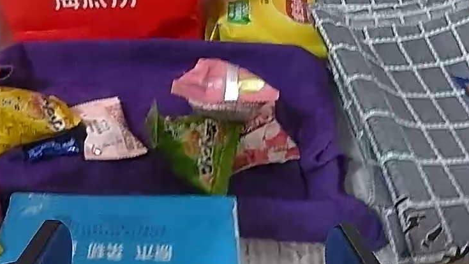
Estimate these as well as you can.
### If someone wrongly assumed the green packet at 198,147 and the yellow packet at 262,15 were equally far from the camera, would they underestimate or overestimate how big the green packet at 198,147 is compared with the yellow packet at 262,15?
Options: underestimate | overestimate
overestimate

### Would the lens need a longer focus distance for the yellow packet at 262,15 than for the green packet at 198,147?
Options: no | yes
yes

